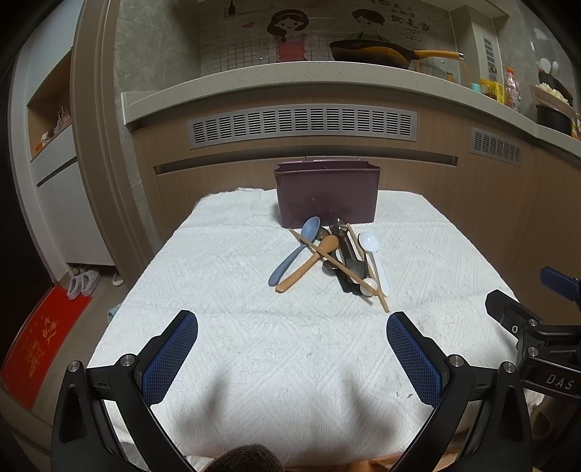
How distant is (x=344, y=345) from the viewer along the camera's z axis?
0.200 metres

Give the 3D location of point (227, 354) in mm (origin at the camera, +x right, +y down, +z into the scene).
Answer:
(-64, 109, 198)

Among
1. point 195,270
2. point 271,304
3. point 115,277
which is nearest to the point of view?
point 271,304

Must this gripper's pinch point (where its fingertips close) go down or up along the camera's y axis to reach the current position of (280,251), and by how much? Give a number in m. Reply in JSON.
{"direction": "up", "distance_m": 0.026}

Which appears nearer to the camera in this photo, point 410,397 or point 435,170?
point 410,397

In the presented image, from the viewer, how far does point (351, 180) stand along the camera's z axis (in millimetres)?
355

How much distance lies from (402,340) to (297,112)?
1.679 ft

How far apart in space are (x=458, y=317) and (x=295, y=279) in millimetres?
216

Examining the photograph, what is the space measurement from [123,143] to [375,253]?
67.8 cm

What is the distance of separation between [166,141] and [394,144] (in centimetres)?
60.0

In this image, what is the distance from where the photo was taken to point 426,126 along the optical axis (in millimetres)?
436

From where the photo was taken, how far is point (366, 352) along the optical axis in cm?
19.1

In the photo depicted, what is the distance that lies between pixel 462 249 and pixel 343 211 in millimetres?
233

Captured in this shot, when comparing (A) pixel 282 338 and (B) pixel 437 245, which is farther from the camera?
(B) pixel 437 245

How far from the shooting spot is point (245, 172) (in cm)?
54.4

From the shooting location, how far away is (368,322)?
8.65 inches

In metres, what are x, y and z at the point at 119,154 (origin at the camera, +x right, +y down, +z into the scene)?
(-0.464, -0.243, 0.433)

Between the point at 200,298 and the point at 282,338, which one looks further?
the point at 200,298

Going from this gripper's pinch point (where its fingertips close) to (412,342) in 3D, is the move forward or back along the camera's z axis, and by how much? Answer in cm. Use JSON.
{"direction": "back", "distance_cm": 5.3}

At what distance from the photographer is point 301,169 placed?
0.412 m

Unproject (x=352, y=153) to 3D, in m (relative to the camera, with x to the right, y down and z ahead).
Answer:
(0.153, -0.229, 0.511)

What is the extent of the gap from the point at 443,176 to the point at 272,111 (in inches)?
19.16

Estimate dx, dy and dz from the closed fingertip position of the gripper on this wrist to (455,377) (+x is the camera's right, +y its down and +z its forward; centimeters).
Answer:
(5.8, 1.2, -7.9)

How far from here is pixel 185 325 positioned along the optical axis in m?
0.092

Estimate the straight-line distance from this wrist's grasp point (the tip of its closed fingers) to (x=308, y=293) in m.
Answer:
0.139

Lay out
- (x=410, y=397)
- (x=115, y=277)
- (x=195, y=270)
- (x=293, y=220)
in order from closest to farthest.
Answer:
(x=410, y=397) → (x=195, y=270) → (x=293, y=220) → (x=115, y=277)

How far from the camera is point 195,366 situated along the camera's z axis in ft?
0.603
